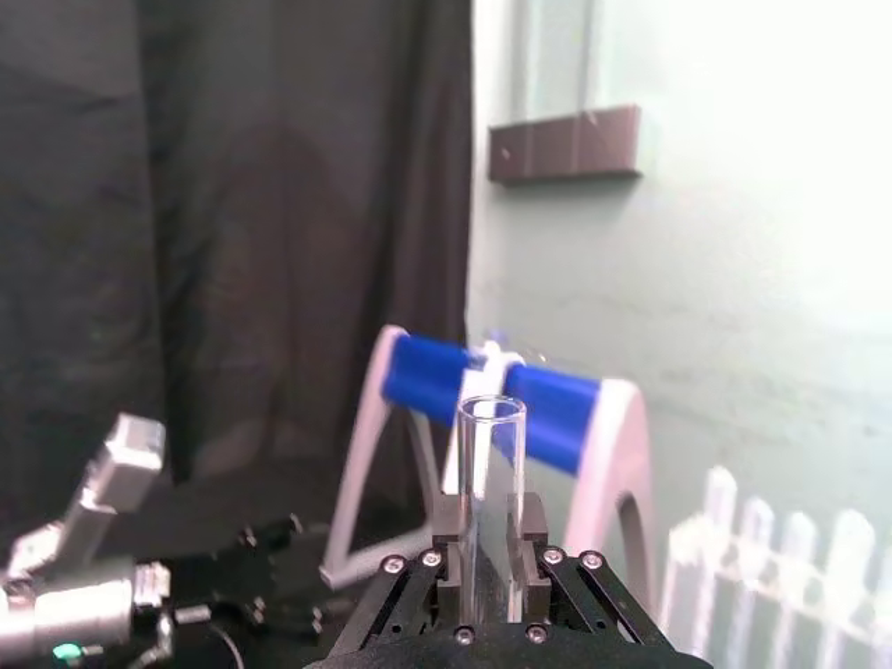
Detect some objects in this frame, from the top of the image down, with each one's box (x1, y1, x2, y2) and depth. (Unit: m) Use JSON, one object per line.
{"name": "black curtain", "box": [0, 0, 471, 551], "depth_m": 0.769}
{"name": "dark gray wall bracket", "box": [489, 106, 644, 184], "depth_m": 0.758}
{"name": "blue and white stand", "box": [321, 326, 655, 610], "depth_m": 0.376}

